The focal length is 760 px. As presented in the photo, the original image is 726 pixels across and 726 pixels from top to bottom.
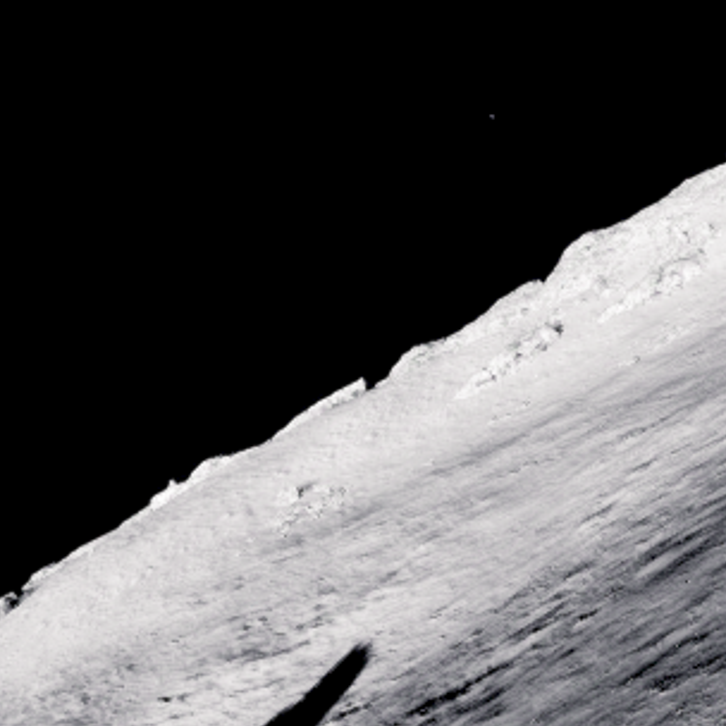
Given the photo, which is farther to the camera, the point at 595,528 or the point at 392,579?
the point at 392,579

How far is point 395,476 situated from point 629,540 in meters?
47.0

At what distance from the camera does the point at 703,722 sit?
6.09 m

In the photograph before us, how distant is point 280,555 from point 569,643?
4758cm

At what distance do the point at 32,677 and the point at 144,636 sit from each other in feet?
38.8

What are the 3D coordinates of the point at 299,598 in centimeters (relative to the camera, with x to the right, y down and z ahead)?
(-304, 1276, 4436)

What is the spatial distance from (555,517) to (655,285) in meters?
44.9

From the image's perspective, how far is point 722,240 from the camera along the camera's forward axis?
68.4 metres

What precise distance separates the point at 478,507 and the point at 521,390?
29555 millimetres

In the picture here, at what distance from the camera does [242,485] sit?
261 feet

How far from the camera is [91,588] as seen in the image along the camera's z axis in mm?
74563

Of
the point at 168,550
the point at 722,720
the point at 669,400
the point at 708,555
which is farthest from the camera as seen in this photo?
the point at 168,550

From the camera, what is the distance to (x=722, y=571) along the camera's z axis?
411 inches

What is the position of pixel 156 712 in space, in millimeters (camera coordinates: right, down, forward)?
(-8975, 15887, 38775)

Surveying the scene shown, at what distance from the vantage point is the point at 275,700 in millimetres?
32348

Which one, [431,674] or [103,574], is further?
[103,574]

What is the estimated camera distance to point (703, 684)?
272 inches

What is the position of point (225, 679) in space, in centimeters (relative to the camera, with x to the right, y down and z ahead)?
(-589, 1446, 3827)

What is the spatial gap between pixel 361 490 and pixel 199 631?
2029 centimetres

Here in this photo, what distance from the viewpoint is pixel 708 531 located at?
13.7m

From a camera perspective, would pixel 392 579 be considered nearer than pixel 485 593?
No

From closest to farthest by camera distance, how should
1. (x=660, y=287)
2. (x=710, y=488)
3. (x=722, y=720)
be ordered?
1. (x=722, y=720)
2. (x=710, y=488)
3. (x=660, y=287)

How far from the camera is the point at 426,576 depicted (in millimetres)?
35683
